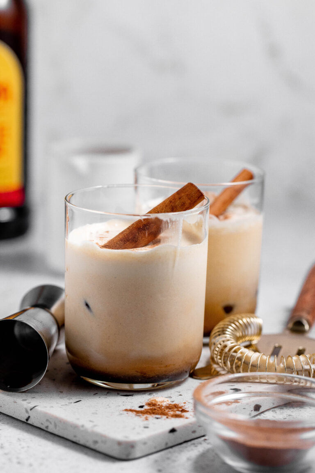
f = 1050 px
The glass tumbler with creamy drink @ (135, 283) has a width of 7.6 cm.
The cinnamon stick garnish @ (155, 223) has a width of 1.2 cm.
The longest side of the glass rim @ (132, 214) is approximately 8.0 cm.
The glass rim @ (132, 214) is at a depth of 55.2 cm.
